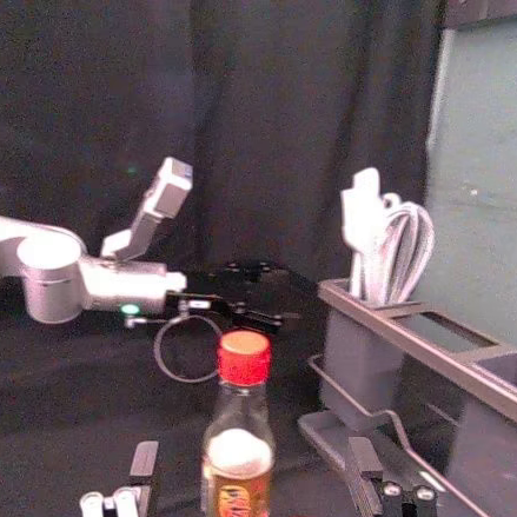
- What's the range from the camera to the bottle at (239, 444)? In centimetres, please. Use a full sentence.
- The camera sees the bottle at (239, 444) at a depth of 28.4 centimetres.
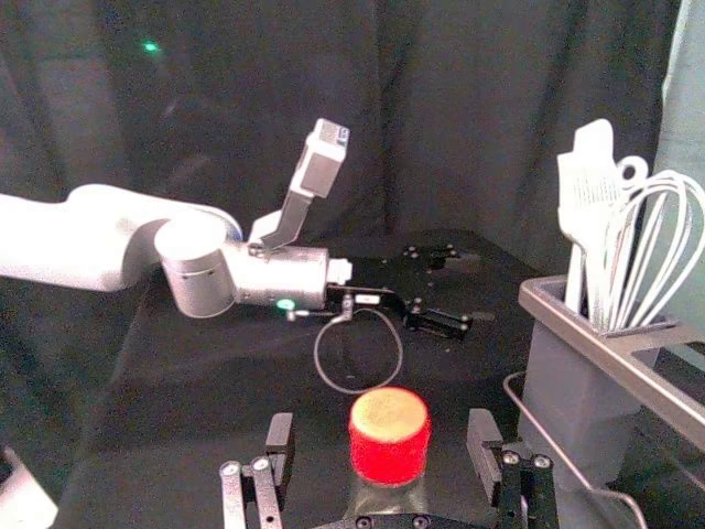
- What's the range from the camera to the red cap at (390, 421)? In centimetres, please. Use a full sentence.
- The camera sees the red cap at (390, 421) at a depth of 15.9 centimetres.
